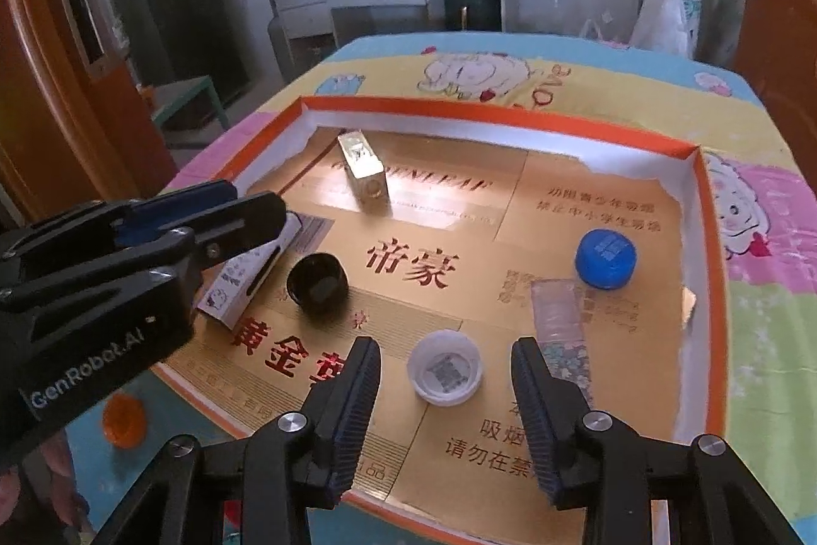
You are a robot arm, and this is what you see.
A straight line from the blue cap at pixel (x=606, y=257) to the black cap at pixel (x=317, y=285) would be 13.7 cm long.
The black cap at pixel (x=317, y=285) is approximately 2.9 cm in width.
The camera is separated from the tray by 24.2 cm.
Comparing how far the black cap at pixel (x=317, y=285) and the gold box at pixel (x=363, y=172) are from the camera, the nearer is the black cap.
